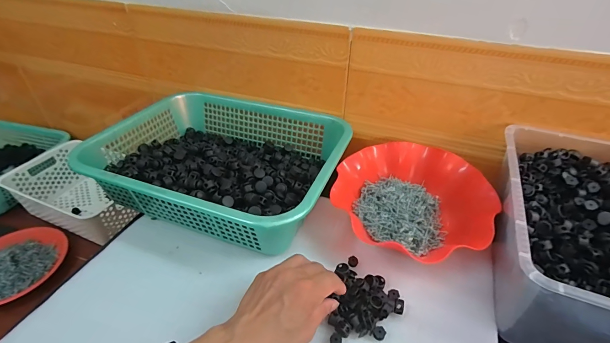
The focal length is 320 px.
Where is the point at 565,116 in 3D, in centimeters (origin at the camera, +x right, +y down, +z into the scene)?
(37.6, -7.9, 46.0)

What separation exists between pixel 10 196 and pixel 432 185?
1000mm

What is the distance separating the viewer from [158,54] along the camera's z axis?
0.678m

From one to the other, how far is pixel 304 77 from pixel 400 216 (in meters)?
0.298

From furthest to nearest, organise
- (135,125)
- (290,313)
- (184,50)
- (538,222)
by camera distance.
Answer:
(184,50) → (135,125) → (538,222) → (290,313)

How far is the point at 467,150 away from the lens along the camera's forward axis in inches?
21.56

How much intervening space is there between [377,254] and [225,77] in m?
0.467

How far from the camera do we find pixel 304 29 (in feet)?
1.738

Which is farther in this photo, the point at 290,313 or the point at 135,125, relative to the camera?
the point at 135,125

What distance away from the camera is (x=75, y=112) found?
1.187m

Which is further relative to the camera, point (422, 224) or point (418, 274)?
point (422, 224)

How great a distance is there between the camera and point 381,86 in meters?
0.538

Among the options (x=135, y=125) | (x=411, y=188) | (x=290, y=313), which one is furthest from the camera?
(x=135, y=125)

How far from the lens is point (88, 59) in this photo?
2.623 feet

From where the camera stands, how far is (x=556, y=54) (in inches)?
16.85

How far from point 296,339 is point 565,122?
477 millimetres

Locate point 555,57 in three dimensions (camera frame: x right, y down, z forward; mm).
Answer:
(337, -153, 430)

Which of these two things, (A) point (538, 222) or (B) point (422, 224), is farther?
(B) point (422, 224)

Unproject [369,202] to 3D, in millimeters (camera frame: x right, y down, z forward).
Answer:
(104, 50, 517)

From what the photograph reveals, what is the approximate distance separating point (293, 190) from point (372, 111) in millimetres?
218

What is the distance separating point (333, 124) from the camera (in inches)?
22.80

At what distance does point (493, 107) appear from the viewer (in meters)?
0.495

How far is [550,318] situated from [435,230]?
178mm
